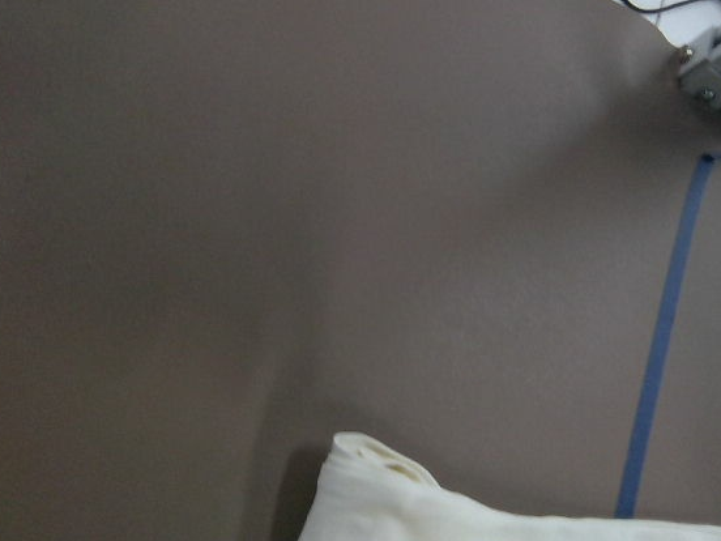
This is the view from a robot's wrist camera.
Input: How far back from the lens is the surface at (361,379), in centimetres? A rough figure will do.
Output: Approximately 26 centimetres.
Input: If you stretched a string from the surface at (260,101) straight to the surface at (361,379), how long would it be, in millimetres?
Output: Roughly 133 millimetres in a straight line.
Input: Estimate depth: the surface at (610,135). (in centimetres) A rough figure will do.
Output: Roughly 33 centimetres.
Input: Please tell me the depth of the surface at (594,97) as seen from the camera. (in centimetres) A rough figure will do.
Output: 34 centimetres.
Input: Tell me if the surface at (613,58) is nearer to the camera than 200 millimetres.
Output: no
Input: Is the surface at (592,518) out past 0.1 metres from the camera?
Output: yes
